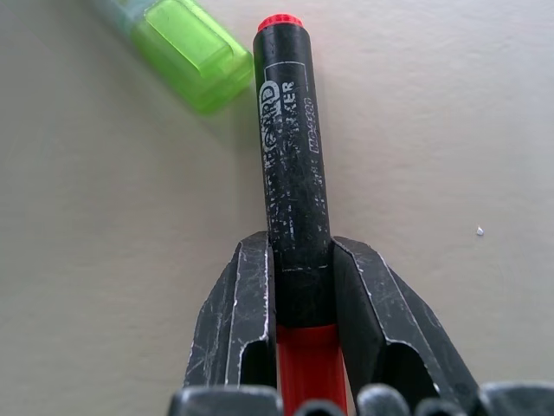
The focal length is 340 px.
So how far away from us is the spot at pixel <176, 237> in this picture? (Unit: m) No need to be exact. It's about 0.11 m away.
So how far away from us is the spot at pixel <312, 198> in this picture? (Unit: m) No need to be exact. It's about 0.09 m away.
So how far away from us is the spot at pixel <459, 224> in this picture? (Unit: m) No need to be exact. It's about 0.11 m away.
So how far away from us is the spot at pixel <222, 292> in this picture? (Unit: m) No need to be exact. It's about 0.07 m away.
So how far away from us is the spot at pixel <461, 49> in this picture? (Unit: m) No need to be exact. It's about 0.13 m away.
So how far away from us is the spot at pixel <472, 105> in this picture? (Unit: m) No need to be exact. It's about 0.12 m away.
